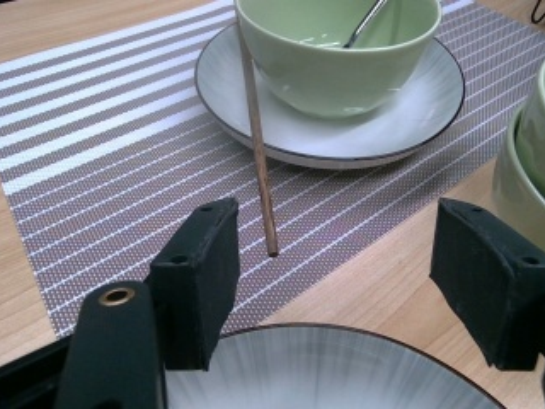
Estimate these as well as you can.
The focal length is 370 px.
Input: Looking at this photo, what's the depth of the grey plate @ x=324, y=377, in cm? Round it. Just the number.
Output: 14
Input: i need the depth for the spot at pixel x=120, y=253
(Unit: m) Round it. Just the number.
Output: 0.20
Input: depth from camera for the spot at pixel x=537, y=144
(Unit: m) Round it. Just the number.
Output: 0.14
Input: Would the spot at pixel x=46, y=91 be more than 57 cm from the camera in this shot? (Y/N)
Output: N
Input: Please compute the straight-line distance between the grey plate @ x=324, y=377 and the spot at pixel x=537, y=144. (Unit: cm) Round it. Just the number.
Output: 12
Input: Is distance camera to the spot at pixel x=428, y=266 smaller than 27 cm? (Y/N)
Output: Y
